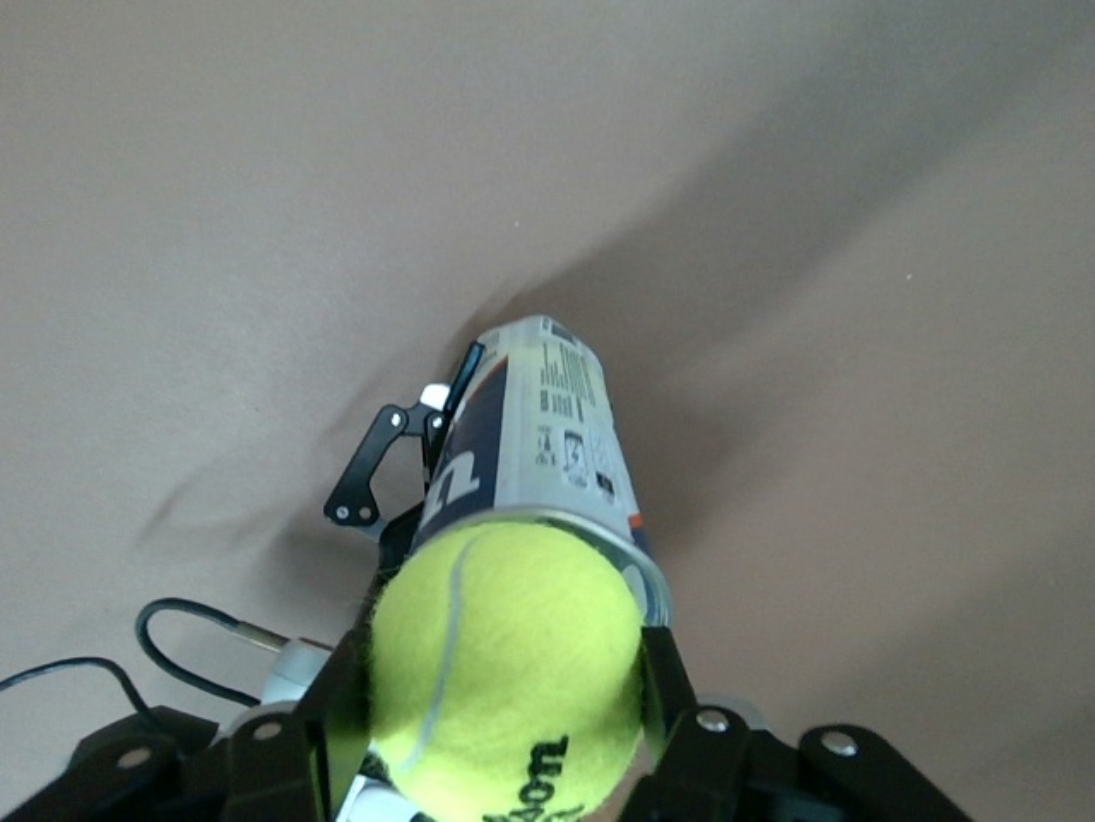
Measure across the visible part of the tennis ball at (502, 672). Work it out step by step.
Real span ≈ 5.5 cm
Endpoints: (370, 672), (637, 672)
Apparent span = 637 − 370 = 267 px
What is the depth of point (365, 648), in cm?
14.4
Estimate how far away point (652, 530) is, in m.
0.396
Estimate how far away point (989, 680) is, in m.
0.433
